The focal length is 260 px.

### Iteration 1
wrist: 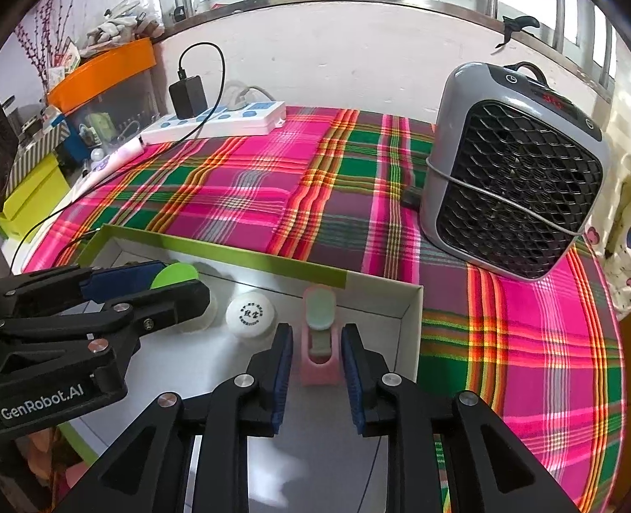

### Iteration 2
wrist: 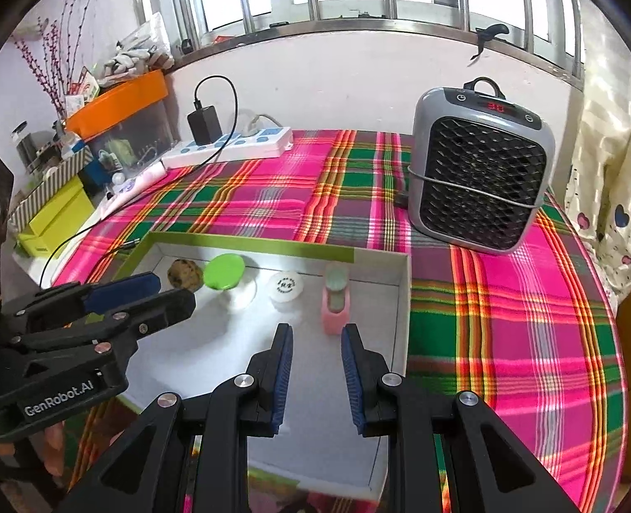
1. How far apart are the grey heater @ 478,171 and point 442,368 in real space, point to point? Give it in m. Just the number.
0.138
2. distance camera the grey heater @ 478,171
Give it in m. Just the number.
0.148
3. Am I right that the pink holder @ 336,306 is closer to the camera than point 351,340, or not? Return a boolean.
False
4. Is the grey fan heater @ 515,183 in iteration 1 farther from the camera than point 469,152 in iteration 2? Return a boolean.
False
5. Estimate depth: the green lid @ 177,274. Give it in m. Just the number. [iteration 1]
0.128
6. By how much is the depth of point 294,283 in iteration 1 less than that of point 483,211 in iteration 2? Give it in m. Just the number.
0.027
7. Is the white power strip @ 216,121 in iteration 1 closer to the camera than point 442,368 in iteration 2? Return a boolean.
False
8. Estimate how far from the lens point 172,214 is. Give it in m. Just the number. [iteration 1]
0.211
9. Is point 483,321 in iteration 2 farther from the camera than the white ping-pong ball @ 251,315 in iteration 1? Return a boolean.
True
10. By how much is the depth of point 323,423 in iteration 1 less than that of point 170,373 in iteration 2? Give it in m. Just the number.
0.046
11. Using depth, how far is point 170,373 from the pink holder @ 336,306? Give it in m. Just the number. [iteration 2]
0.133
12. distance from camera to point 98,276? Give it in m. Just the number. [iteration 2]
0.239
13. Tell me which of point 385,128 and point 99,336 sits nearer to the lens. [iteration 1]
point 99,336
